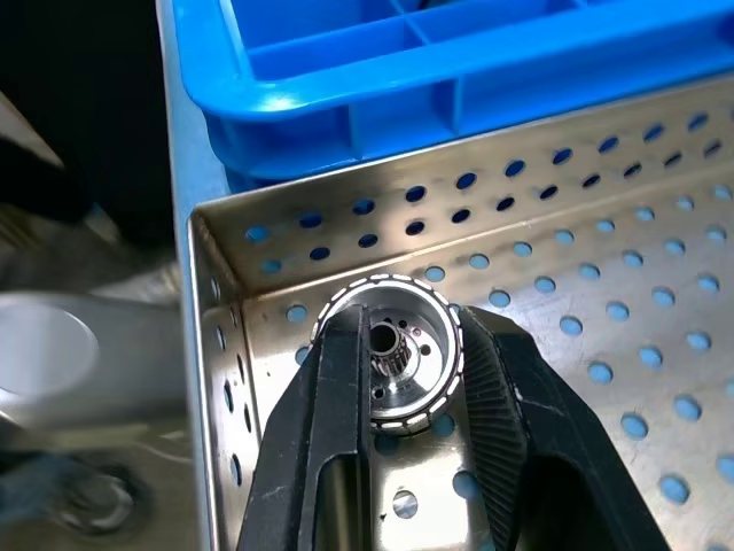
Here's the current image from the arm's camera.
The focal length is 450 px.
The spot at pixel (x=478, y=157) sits 118 mm from the camera.
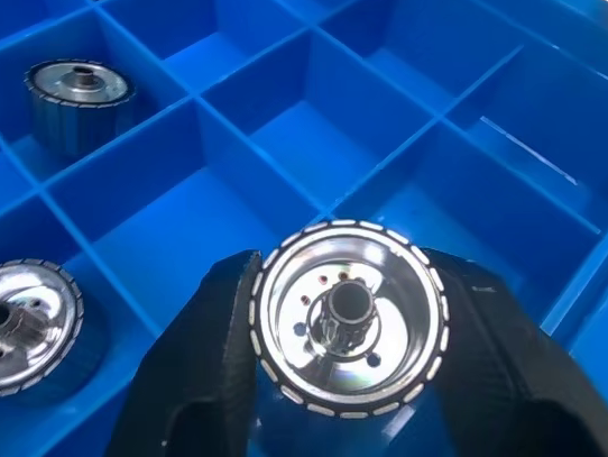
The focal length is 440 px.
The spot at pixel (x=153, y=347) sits 71 mm from the camera.
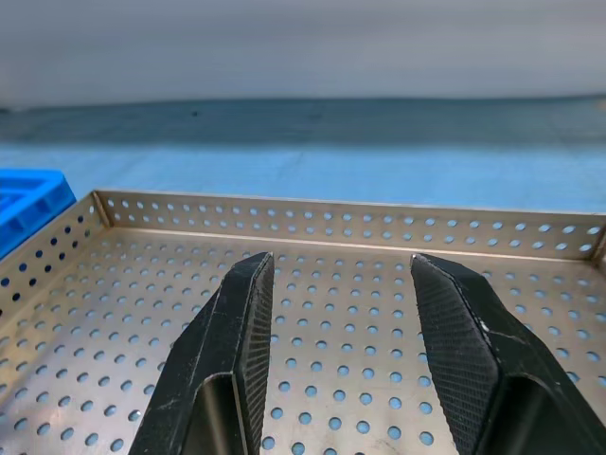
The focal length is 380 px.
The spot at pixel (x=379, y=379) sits 203 mm from the camera.
